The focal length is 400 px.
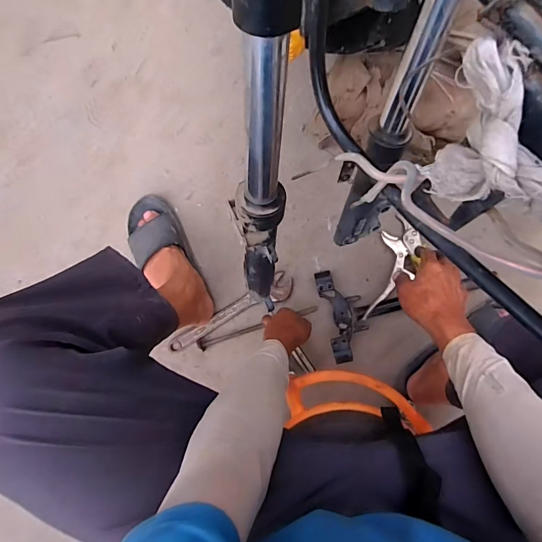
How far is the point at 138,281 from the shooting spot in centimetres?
60.1

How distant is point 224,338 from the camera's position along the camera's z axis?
2.676 feet

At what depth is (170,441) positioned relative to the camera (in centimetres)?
38.5

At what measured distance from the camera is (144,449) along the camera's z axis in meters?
0.37

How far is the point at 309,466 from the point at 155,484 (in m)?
0.17

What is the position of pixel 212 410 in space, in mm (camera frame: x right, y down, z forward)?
(-64, 153, 434)

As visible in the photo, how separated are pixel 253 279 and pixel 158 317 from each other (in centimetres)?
19.9

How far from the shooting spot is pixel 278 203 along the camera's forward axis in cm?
34.1

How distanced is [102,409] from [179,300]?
0.34 meters

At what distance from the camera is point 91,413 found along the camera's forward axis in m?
0.35

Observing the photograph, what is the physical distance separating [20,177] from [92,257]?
464 millimetres

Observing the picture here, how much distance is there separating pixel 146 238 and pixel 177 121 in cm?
25.7

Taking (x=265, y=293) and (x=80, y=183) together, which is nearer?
(x=265, y=293)

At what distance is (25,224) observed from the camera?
2.778ft

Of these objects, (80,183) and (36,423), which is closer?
(36,423)

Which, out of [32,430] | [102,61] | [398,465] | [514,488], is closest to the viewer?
[32,430]

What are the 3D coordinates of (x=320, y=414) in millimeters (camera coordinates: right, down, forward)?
(77, 225, 623)

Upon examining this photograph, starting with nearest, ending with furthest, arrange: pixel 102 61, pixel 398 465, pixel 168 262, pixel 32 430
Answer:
pixel 32 430 → pixel 398 465 → pixel 168 262 → pixel 102 61

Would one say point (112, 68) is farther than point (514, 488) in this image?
Yes

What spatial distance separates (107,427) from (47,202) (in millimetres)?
665

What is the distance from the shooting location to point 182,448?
1.288ft

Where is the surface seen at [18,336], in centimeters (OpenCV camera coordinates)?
(-21.8, 5.7, 34.4)

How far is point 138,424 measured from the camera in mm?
371
